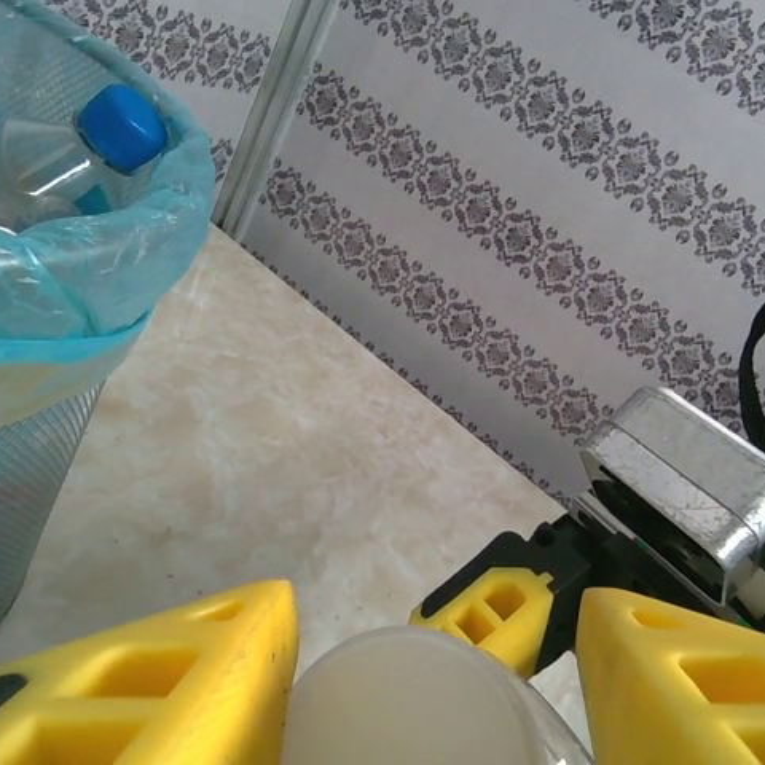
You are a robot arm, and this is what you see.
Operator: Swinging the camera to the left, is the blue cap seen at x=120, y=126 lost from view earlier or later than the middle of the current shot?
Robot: later
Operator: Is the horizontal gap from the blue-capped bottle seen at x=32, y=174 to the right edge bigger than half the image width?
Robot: yes
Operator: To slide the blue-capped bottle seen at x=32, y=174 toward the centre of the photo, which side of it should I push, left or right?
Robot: left
